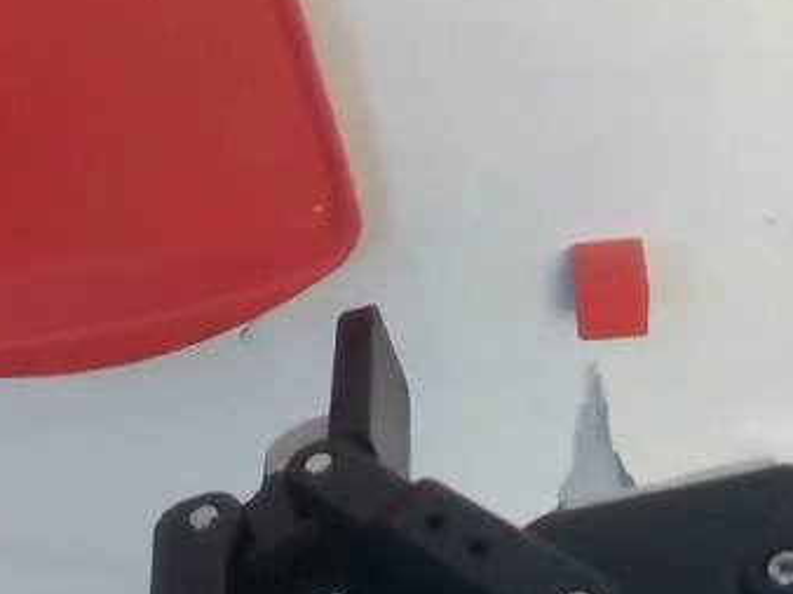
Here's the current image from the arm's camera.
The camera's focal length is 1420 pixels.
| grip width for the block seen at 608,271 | 2.9 centimetres |
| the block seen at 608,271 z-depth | 57.7 centimetres |
